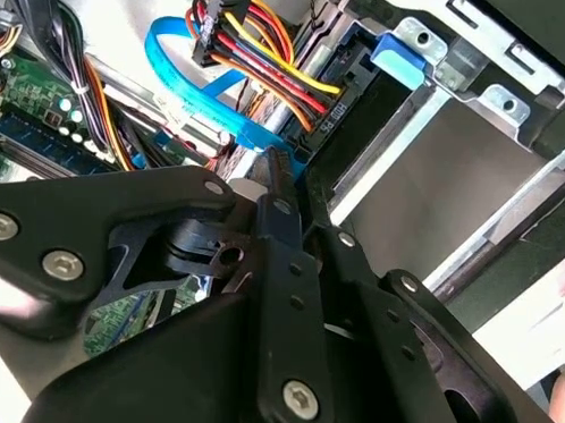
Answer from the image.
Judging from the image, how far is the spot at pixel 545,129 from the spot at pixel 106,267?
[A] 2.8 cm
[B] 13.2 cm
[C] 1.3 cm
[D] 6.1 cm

B

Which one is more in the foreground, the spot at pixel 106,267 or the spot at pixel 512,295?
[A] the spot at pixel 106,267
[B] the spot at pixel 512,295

A

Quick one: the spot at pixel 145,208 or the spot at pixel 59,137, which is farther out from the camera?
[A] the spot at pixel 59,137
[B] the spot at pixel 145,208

A

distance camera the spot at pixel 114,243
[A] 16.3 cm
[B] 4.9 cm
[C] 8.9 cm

C

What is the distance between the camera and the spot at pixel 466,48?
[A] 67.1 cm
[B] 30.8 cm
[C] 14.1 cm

C

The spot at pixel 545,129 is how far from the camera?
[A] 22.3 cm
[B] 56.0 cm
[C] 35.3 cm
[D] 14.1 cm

D

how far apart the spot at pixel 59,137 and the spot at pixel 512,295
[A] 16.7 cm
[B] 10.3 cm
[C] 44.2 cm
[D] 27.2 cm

D

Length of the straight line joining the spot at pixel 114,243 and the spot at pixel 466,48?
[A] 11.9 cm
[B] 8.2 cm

A

